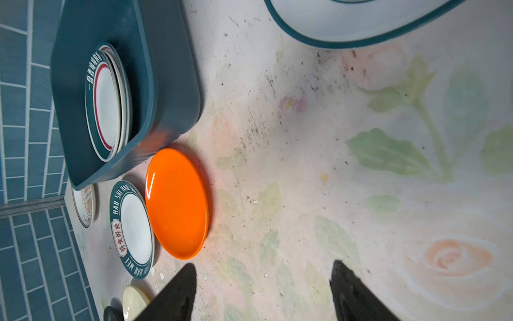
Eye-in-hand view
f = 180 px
- If this photo were rotated 180 degrees, would the plastic bin located at (143, 27) end up left of centre?
A: no
B: yes
- A: no
- A card covers exactly one half of the image, left or right. Which half must it be if the part of the plastic bin located at (143, 27) is showing?
A: left
B: right
- B: right
- Rotating the image by a half turn, which half holds the orange plate located at (177, 206), right or left?
A: left
B: right
- B: right
